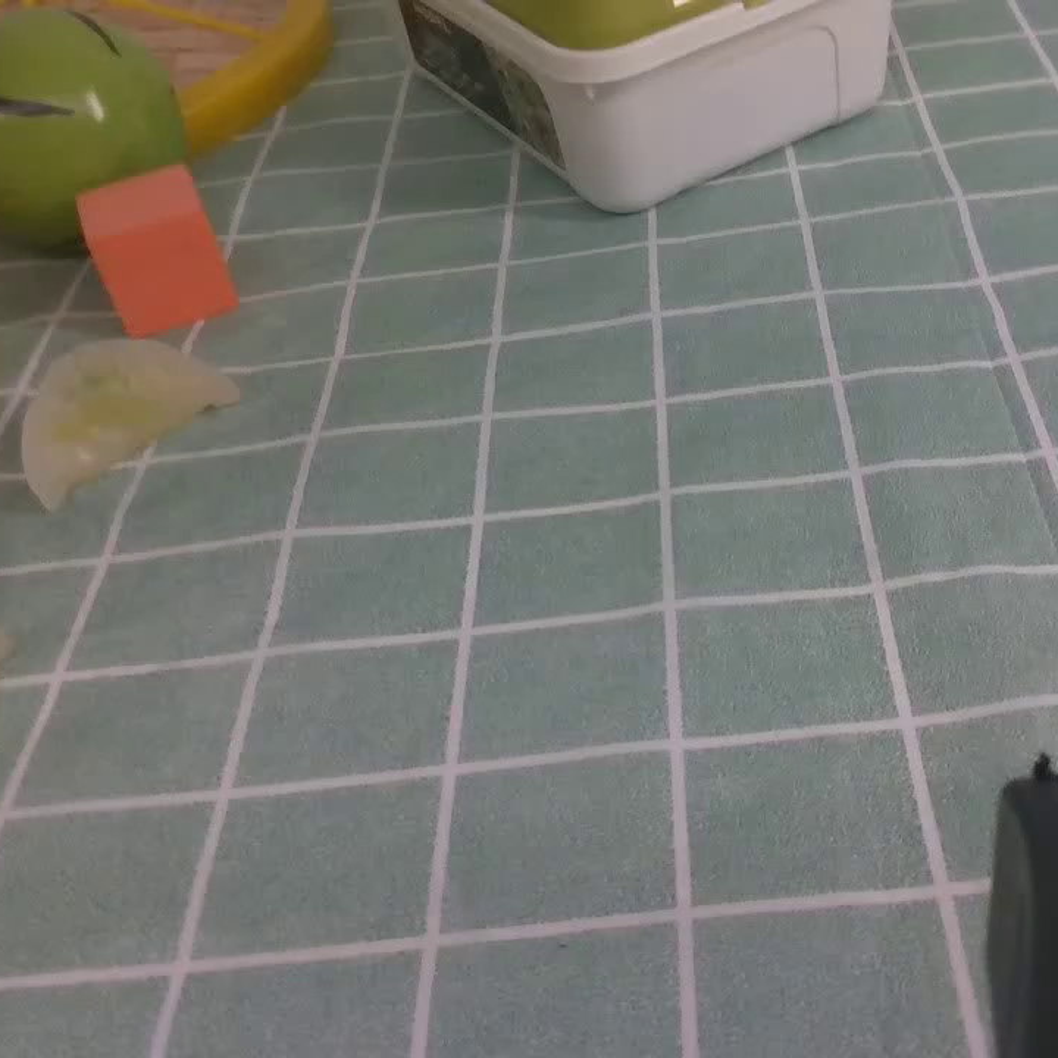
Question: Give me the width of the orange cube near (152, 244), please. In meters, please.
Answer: 0.036 m

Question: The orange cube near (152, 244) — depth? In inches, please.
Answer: 16.0 in

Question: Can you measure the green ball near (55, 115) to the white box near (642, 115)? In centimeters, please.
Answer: 18.6 cm

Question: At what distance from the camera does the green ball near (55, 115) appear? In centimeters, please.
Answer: 42.5 cm

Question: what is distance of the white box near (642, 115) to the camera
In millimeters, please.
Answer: 416 mm

